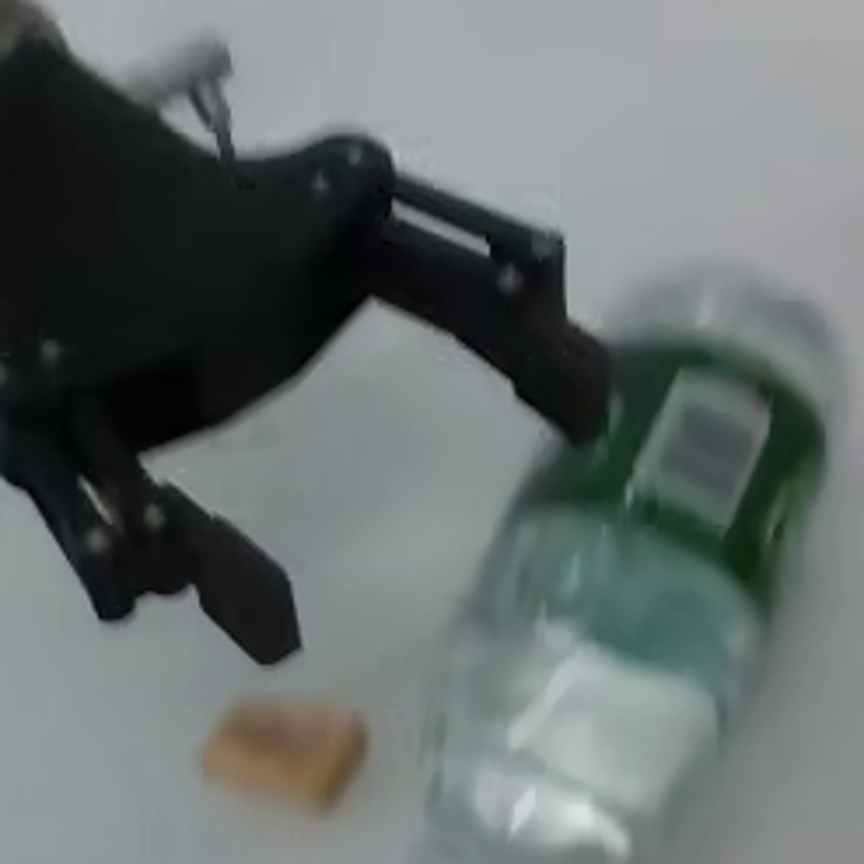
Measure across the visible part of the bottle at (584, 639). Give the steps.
Physical span ≈ 5.7 cm
Edge pixels: (476, 585), (732, 713)
Span in the image = sqrt((732 - 476)^2 + (713 - 585)^2) = 286 px
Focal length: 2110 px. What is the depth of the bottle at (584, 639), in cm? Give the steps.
Distance from the camera = focal length * physical span / span in the image = 2110 * 5.7 / 286 = 42.1 cm
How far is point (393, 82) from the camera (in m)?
0.679
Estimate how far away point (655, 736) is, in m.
0.409
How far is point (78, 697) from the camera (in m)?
0.522
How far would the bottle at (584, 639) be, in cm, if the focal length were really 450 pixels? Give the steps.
Distance from the camera = focal length * physical span / span in the image = 450 * 5.7 / 286 = 9.0 cm
